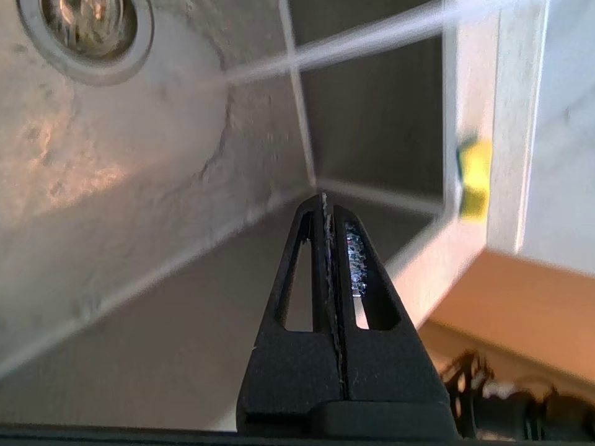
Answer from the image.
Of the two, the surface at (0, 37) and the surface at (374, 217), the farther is the surface at (374, 217).
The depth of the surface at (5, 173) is 13.1 in.
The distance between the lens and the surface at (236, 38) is 19.4 in.
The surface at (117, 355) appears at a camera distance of 14.5 in.
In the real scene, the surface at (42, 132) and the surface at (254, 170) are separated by 10.2 in, point to point.
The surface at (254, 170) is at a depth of 21.6 in.
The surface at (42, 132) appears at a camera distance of 13.7 in.
